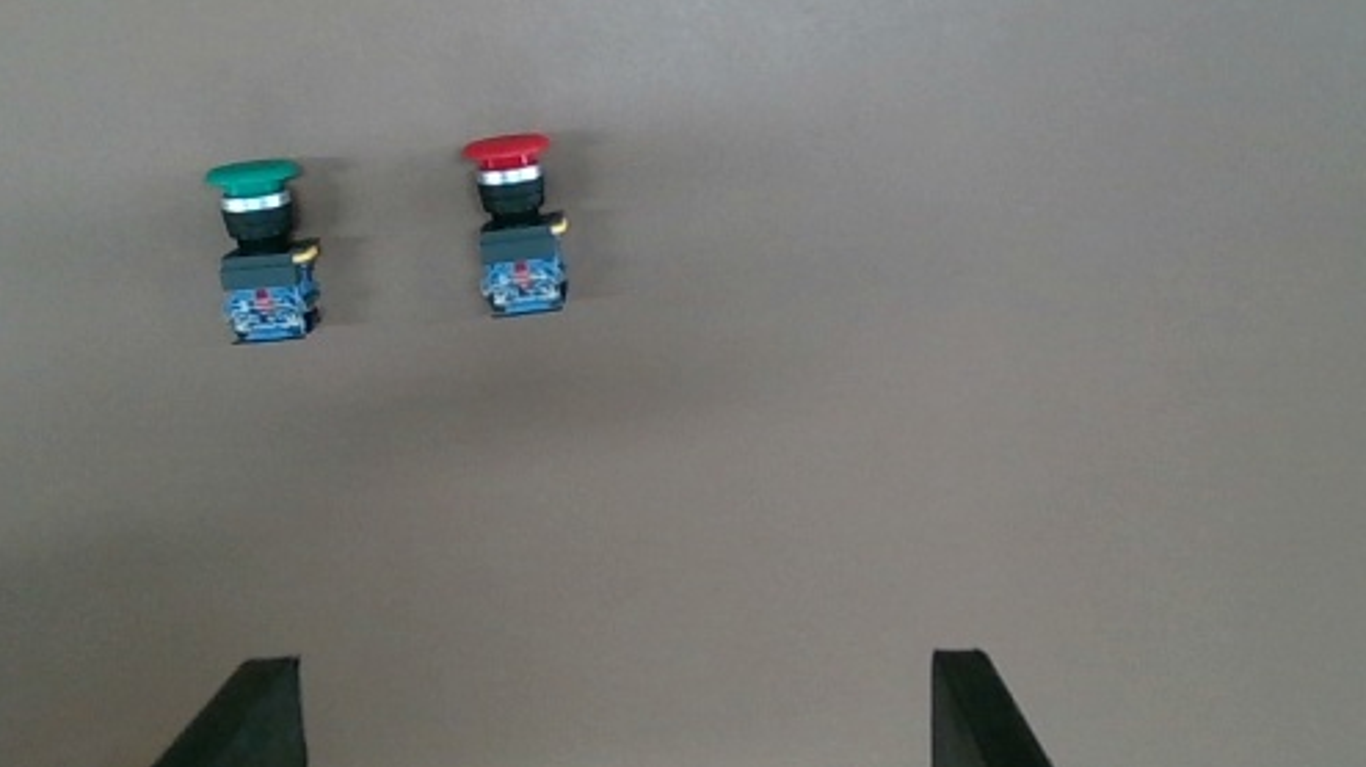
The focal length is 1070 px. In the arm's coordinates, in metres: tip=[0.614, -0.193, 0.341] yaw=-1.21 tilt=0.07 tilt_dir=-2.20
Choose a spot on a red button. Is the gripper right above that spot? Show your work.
Red button: pixel (511, 208)
Spot straight below the gripper: (628, 279)
Offset right in the picture ≈ -0.050 m
Offset up in the picture ≈ 0.038 m
Picture right, in the arm's axes = (cos(yaw), sin(yaw)) = (cos(-1.21), sin(-1.21)) = (0.353, -0.936)
Picture up, in the arm's axes = (-sin(yaw), cos(yaw)) = (0.936, 0.353)
Move = offset right * picture right + offset up * picture up = -0.050 * (0.353, -0.936) + 0.038 * (0.936, 0.353) = (0.018, 0.060) m
Target = tip + move = (0.614, -0.193) + (0.018, 0.060) = (0.632, -0.133) m
Length of the move = sqrt(0.018^2 + 0.060^2) = 0.063 m
Lined up (within 0.02 m)? 0.063 >= 0.02, so no
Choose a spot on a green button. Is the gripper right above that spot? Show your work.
Green button: pixel (260, 238)
Spot straight below the gripper: (628, 279)
Offset right in the picture ≈ -0.161 m
Offset up in the picture ≈ 0.026 m
Picture right, in the arm's axes = (cos(yaw), sin(yaw)) = (cos(-1.21), sin(-1.21)) = (0.353, -0.936)
Picture up, in the arm's axes = (-sin(yaw), cos(yaw)) = (0.936, 0.353)
Move = offset right * picture right + offset up * picture up = -0.161 * (0.353, -0.936) + 0.026 * (0.936, 0.353) = (-0.032, 0.160) m
Target = tip + move = (0.614, -0.193) + (-0.032, 0.160) = (0.582, -0.033) m
Length of the move = sqrt((-0.032)^2 + 0.160^2) = 0.163 m
Lined up (within 0.02 m)? 0.163 >= 0.02, so no
